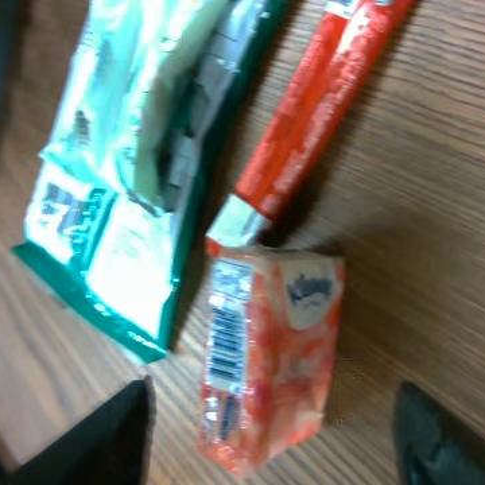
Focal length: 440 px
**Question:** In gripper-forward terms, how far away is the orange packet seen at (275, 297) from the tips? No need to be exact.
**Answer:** approx. 0.05 m

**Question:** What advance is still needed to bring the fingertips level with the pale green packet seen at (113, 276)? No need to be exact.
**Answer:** approx. 0.14 m

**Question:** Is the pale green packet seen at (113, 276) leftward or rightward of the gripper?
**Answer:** left

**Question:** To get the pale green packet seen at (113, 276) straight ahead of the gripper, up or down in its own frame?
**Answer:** down

